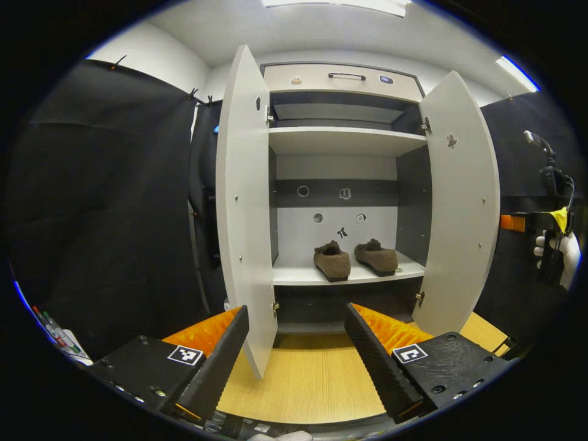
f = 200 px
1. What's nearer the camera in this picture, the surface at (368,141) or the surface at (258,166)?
the surface at (258,166)
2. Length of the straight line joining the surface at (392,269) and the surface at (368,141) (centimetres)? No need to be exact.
roughly 41 cm
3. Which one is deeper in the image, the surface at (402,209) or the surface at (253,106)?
the surface at (402,209)
